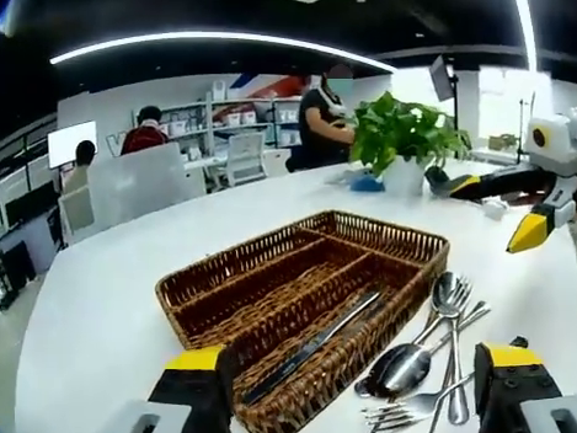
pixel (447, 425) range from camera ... 0.13m
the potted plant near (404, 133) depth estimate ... 0.62m
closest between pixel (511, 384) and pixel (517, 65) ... pixel (511, 384)
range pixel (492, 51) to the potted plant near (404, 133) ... 4.15m
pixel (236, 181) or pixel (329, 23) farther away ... pixel (329, 23)
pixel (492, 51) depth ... 2.52m
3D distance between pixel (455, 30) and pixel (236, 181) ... 3.71m
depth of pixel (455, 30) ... 2.49m
